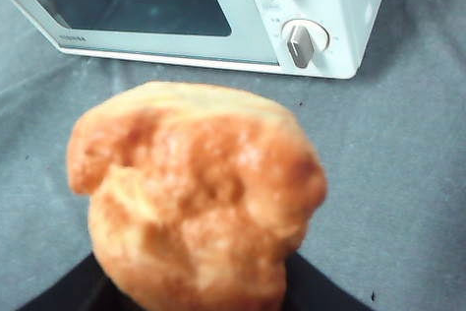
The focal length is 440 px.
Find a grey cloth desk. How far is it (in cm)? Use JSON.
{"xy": [419, 188], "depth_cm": 32.7}
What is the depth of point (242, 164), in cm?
7.6
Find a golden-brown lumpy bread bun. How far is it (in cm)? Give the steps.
Pixel: (199, 204)
Opposite edges: (68, 151), (300, 244)
Apparent size = sqrt((300 - 68)^2 + (244 - 151)^2) = 250 px
Actual size ≈ 4.6 cm
Distance from the camera = focal length * actual size / apparent size = 440 * 4.6 / 250 = 8.1 cm
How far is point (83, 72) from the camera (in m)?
0.564
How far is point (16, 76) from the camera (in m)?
0.619
